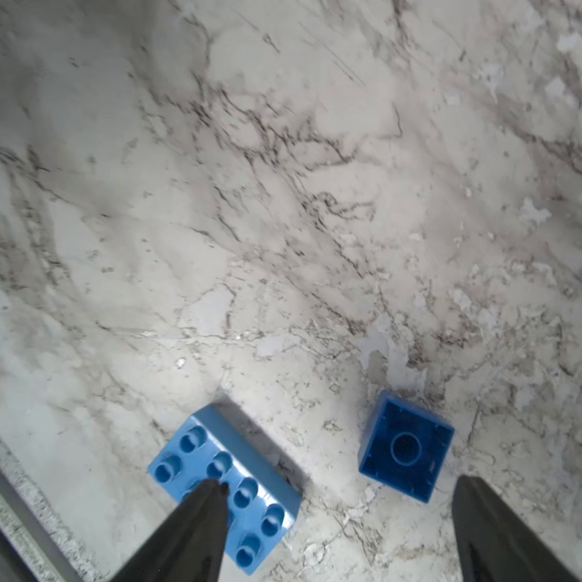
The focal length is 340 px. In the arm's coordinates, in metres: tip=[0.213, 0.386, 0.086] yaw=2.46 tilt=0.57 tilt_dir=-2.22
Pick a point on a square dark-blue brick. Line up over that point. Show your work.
Square dark-blue brick: at (406, 447)
Spot straight below the gripper: (336, 433)
Error right in the picture ≈ 0.030 m
Error up in the picture ≈ 0.000 m
Picture right, in the arm's axes = (cos(yaw), sin(yaw)) = (cos(2.46), sin(2.46)) = (-0.777, 0.630)
Picture up, in the arm's axes = (-sin(yaw), cos(yaw)) = (-0.630, -0.777)
Move = error right × picture right + error up × picture up = 0.030 × (-0.777, 0.630) + 0.000 × (-0.630, -0.777) = (-0.023, 0.019) m
New position = tip + move = (0.213, 0.386) + (-0.023, 0.019) = (0.190, 0.405) m
Distance to move = √((-0.023)² + 0.019²) = 0.030 m
Lined up to begin with (within 0.02 m)? 0.030 ≥ 0.02, so no
